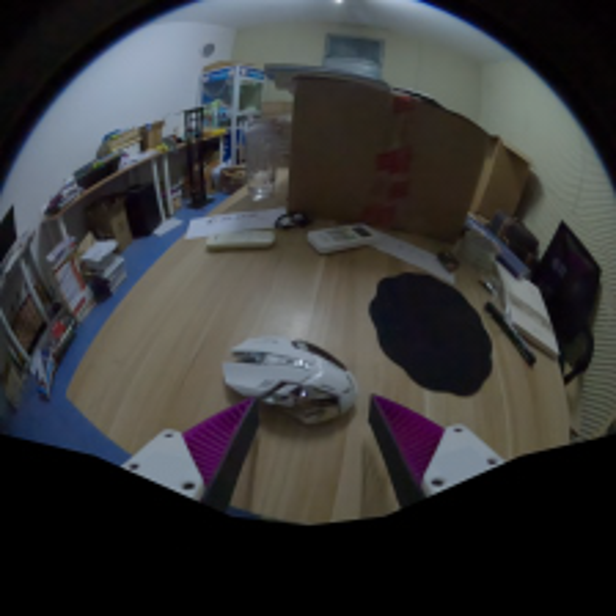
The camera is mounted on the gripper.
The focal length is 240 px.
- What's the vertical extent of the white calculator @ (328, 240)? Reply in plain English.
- I'd say 18 millimetres.
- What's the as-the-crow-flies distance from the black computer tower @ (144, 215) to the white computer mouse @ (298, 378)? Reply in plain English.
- I get 2188 millimetres.
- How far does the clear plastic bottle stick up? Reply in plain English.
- It's 192 millimetres tall.
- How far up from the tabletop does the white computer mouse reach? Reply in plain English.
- I'd say 40 millimetres.
